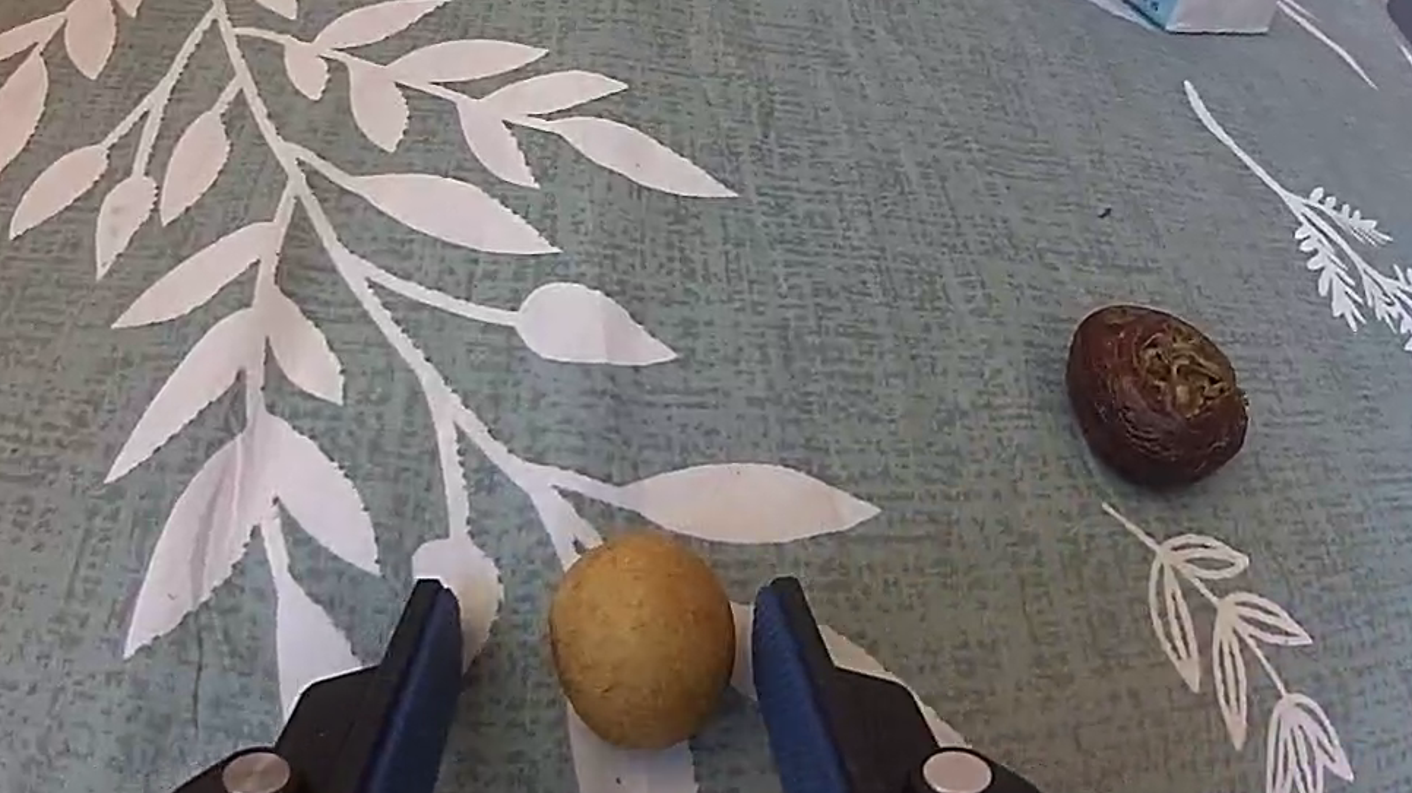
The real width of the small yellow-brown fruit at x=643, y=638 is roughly 0.9 inches.
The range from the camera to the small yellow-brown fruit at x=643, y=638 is 4.3 inches.
